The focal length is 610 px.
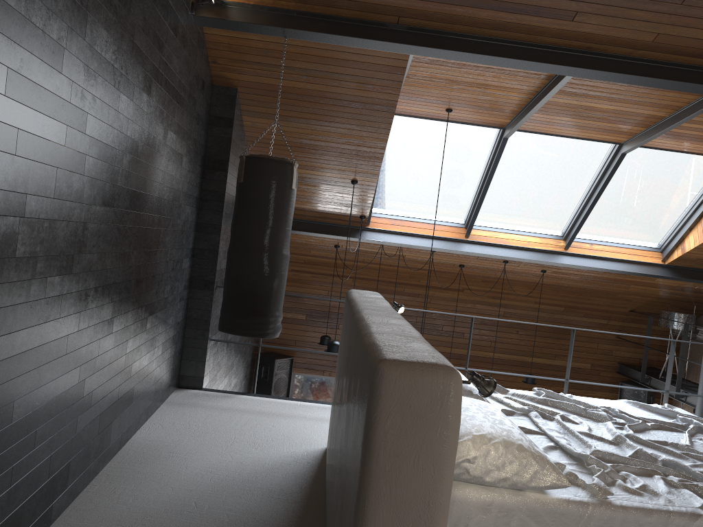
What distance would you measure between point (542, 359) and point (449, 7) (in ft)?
24.0

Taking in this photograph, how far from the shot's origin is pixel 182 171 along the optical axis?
445cm

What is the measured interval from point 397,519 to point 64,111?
1.90 meters

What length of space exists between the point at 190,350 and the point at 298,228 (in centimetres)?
281

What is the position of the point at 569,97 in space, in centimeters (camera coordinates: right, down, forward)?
(200, -151, 560)

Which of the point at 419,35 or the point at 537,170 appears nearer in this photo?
the point at 419,35

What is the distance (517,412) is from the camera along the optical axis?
315 centimetres

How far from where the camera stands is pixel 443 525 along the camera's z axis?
1.62 m

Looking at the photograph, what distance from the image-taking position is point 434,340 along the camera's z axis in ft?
33.0

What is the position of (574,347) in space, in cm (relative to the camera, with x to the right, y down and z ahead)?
(372, 142, 1015)

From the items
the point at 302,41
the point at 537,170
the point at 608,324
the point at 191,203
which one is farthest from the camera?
the point at 608,324

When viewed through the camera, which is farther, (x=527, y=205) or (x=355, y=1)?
(x=527, y=205)

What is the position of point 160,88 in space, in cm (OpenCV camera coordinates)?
(-113, -104, 362)

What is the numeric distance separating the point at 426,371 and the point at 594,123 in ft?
17.6

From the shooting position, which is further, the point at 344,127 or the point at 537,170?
the point at 537,170

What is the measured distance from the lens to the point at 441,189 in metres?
7.52

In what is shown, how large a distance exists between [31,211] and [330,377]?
339 inches

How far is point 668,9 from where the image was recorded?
3.96m

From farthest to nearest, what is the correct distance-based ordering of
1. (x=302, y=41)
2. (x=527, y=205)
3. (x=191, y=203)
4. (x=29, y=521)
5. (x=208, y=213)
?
(x=527, y=205)
(x=208, y=213)
(x=191, y=203)
(x=302, y=41)
(x=29, y=521)

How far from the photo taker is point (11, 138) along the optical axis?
6.43ft

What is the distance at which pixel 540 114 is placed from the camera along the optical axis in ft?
20.0

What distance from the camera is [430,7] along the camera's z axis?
163 inches

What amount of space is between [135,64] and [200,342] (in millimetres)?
2782
